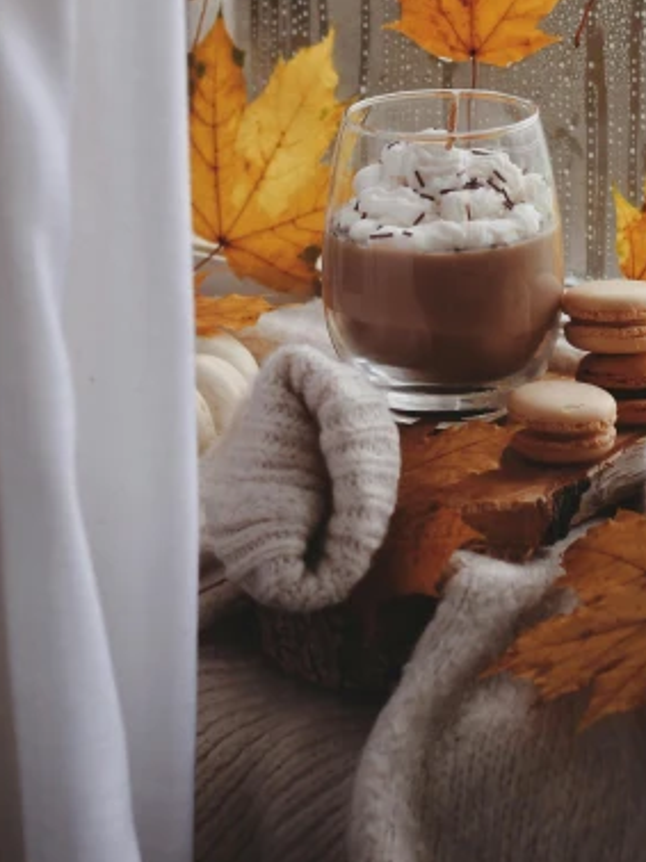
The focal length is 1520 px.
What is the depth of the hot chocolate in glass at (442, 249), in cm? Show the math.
Edges: (442, 88), (442, 412)
Actual size ≈ 18.2 cm
Size in the image = 412 - 88 = 324 px
Depth = focal length × actual size / size in the image = 1520 × 18.2 / 324 = 85.4 cm
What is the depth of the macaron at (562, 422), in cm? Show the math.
Edges: (507, 416), (617, 416)
Actual size ≈ 5.7 cm
Size in the image = 617 - 507 = 110 px
Depth = focal length × actual size / size in the image = 1520 × 5.7 / 110 = 78.8 cm
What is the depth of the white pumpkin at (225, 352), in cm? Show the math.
Edges: (197, 337), (259, 368)
Actual size ≈ 4.4 cm
Size in the image = √((259 - 197)² + (368 - 337)²) = 69 px
Depth = focal length × actual size / size in the image = 1520 × 4.4 / 69 = 96.9 cm
